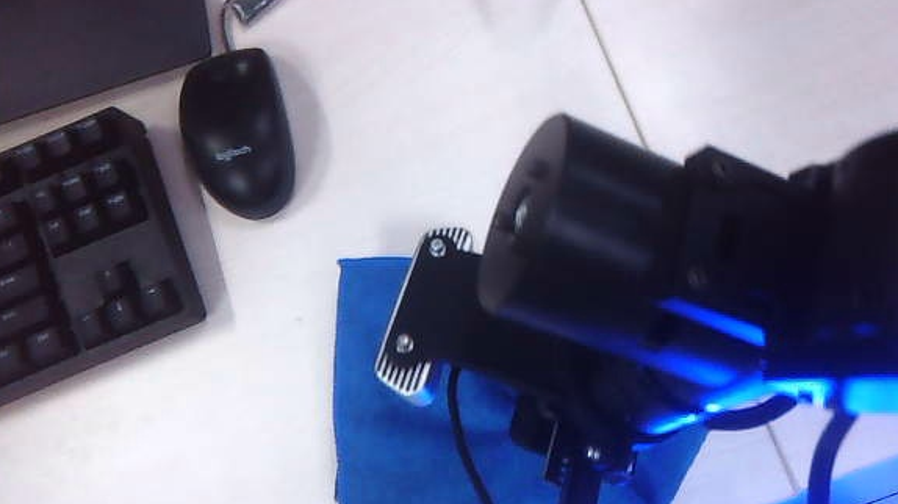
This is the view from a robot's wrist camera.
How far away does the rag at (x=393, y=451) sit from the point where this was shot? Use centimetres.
38.6 centimetres
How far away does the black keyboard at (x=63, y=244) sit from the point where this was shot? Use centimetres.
40.6 centimetres
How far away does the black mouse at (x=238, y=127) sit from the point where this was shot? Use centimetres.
41.2 centimetres
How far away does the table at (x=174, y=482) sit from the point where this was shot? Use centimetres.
40.6 centimetres
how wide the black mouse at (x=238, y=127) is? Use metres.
0.060 metres
